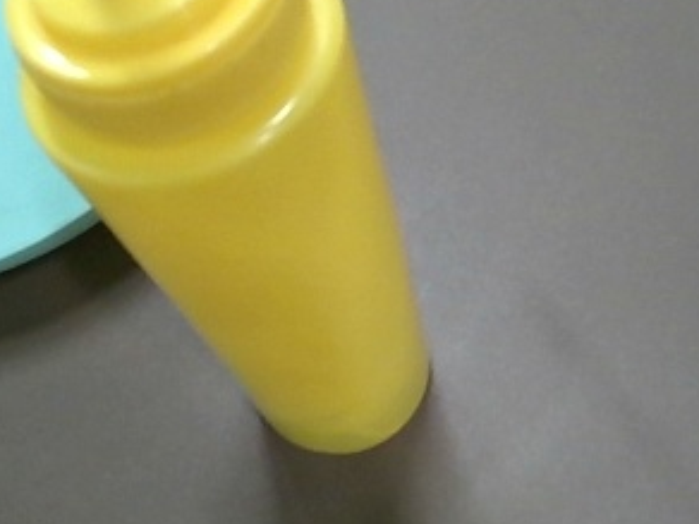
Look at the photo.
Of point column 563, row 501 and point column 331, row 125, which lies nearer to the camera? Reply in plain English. Point column 331, row 125 sits closer.
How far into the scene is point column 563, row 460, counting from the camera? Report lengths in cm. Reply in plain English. Depth: 22.8 cm.
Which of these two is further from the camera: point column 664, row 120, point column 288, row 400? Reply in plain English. Point column 664, row 120, by depth.
